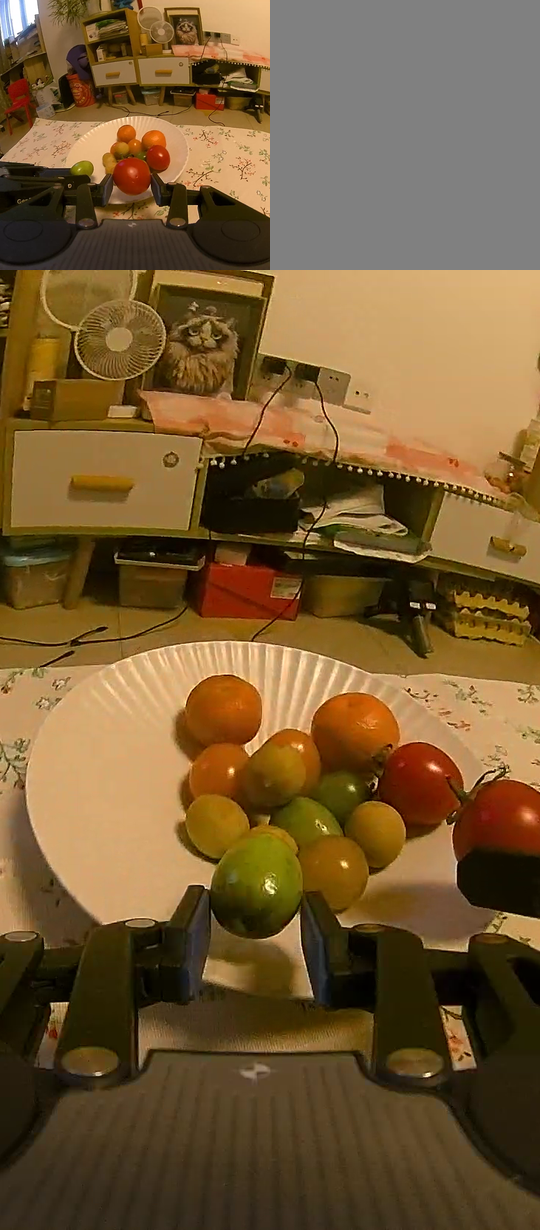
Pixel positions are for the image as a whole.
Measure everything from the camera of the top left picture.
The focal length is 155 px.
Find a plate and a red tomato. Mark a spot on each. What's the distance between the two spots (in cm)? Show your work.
Plate: at (180, 145), depth ≈ 24.5 cm
Red tomato: at (132, 175), depth ≈ 13.1 cm
Difference in the image plane ≈ 8.3 cm
Depth difference = 24.5 - 13.1 = 11.4 cm
Total distance = sqrt(difference in the image plane^2 + depth difference^2) = sqrt(8.3^2 + 11.4^2) = 14.1 cm
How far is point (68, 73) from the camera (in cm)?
131.6
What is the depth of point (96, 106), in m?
1.400
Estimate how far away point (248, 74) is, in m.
0.822
